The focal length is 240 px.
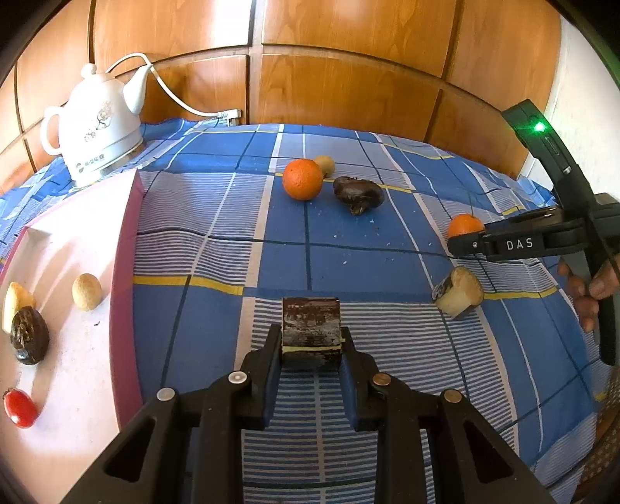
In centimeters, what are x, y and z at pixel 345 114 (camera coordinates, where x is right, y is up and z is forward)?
(7.5, 31.2, 39.8)

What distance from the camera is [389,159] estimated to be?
31.9 centimetres

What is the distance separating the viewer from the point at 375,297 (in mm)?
154

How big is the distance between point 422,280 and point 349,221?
81 mm

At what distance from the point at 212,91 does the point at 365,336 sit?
0.486m

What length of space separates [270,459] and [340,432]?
0.118ft

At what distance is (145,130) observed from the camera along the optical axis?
13.97 inches

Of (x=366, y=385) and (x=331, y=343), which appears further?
(x=331, y=343)

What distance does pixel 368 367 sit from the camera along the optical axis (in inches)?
3.28

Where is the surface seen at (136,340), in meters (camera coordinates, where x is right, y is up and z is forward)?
(-0.100, -0.041, 0.107)

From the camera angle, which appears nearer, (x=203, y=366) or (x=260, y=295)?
(x=203, y=366)

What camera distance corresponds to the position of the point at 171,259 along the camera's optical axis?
15.0cm

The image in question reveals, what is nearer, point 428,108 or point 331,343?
point 331,343

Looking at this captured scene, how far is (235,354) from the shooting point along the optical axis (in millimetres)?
115

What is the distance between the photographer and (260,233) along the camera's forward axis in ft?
0.594

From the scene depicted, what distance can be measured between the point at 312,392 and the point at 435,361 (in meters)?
0.079

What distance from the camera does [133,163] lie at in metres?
0.257

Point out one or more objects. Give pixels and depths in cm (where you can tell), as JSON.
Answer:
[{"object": "small tan fruit", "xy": [324, 165]}, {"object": "red fruit", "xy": [19, 407]}, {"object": "white kettle", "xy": [93, 128]}, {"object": "pink-edged tray", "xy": [124, 248], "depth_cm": 12.5}, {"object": "dark cut chunk", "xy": [311, 328], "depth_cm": 9.8}, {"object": "blue checked cloth", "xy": [217, 248], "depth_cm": 16.4}]
